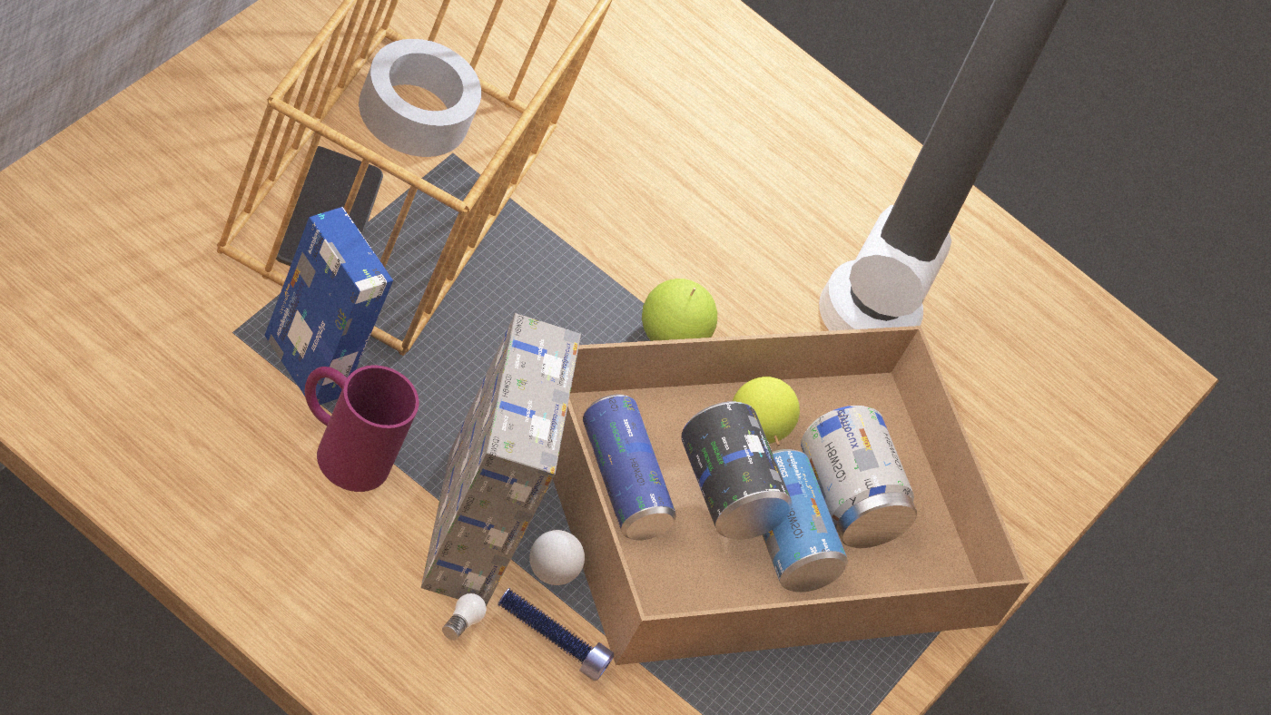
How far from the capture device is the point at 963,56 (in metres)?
4.439

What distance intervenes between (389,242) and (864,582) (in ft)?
1.809

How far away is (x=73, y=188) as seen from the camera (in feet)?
9.717

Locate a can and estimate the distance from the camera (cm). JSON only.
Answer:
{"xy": [804, 531], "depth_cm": 290.5}

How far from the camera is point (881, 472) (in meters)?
2.952

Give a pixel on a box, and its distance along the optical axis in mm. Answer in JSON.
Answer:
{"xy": [328, 302], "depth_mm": 2814}

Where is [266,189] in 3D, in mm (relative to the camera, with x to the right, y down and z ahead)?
(-353, -161, 3022)

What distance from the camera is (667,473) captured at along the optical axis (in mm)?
2978

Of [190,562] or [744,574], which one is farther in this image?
[744,574]

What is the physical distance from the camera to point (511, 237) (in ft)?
10.170

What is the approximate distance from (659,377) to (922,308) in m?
0.313

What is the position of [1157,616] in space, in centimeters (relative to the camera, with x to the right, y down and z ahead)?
(64.9, 32.2, 392.3)

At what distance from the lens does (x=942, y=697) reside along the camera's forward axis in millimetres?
3739

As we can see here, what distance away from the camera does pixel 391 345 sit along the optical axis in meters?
2.959

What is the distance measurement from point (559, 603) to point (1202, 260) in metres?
1.751

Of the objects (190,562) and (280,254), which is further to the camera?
(280,254)

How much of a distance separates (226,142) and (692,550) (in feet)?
1.985

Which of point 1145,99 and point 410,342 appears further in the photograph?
point 1145,99

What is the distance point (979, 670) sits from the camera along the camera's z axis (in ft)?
12.405
